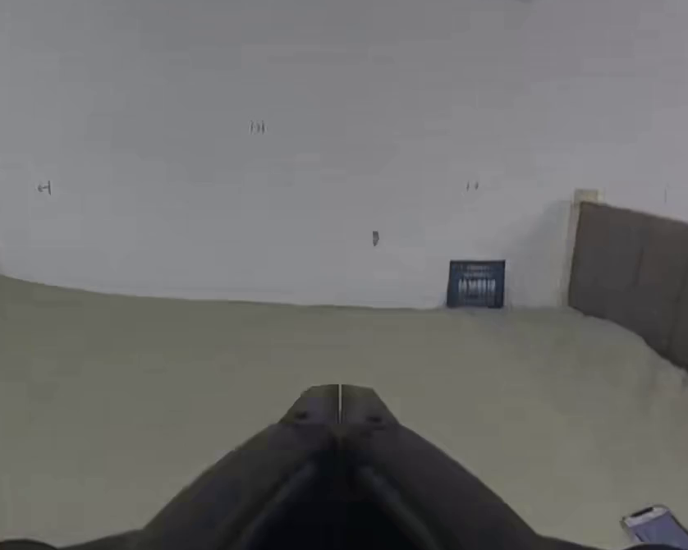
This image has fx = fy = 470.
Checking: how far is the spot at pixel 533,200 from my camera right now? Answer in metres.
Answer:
1.302 m
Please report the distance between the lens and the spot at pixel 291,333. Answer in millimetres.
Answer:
1048 mm
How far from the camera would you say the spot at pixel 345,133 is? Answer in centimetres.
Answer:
120.6 cm
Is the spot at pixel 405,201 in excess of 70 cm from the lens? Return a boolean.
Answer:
true
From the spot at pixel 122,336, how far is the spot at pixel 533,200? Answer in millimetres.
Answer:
1150 mm
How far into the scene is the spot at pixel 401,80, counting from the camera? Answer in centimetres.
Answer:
118.1 cm
